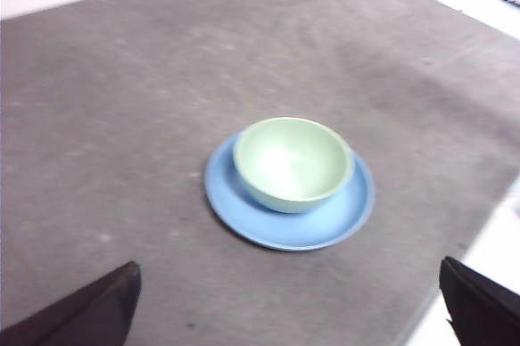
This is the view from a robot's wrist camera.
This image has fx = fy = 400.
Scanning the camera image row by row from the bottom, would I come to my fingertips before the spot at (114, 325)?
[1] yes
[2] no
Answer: [2]
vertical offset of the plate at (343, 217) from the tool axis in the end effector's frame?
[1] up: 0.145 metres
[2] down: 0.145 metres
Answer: [2]
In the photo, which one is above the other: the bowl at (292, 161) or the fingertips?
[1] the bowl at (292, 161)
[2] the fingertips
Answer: [1]
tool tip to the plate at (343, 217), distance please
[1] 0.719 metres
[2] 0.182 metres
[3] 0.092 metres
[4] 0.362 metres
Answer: [4]
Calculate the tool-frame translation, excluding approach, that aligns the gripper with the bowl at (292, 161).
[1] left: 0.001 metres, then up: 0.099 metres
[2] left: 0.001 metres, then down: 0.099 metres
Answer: [2]
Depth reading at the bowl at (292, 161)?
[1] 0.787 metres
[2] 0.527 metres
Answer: [2]
